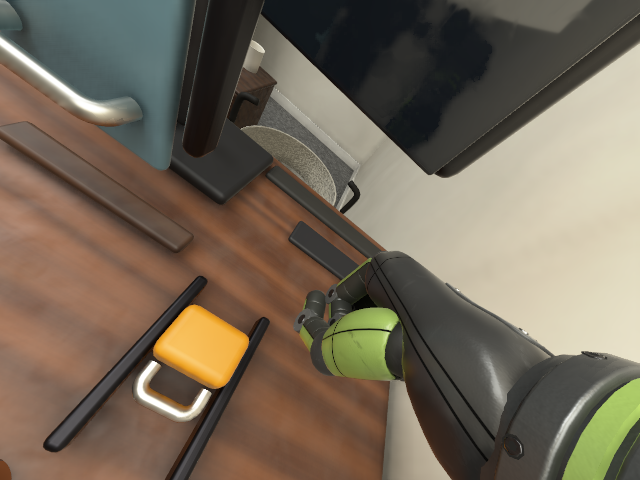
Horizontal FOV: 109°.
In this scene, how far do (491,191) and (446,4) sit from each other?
0.405m

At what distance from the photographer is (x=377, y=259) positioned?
13.2 cm

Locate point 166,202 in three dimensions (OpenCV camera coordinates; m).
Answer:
(-0.217, -0.053, 0.322)

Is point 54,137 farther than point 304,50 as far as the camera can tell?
Yes

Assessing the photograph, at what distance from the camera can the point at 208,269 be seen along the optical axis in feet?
1.012

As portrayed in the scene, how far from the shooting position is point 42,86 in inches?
5.57

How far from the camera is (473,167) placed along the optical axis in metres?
0.609

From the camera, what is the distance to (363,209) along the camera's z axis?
1.217m

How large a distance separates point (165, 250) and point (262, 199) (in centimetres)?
18.7

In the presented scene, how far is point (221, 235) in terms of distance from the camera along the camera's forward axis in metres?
0.345

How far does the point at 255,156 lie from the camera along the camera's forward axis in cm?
44.1

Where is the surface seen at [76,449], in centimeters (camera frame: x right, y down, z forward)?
(-19.3, 16.6, 18.1)

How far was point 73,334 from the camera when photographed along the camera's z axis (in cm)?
21.0

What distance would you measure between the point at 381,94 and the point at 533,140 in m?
0.454

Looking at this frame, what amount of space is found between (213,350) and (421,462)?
0.292 meters

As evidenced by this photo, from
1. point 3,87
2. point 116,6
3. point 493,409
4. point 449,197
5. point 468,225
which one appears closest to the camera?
point 493,409

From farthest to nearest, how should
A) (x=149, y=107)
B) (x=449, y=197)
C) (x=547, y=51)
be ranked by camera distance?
(x=449, y=197) → (x=547, y=51) → (x=149, y=107)

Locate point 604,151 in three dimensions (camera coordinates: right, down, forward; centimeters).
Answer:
(42.9, -13.3, 34.4)

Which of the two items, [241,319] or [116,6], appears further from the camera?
[241,319]

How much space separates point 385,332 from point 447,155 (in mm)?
258

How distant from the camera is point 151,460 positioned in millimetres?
199

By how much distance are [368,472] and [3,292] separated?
433 millimetres

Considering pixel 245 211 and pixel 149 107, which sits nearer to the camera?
pixel 149 107
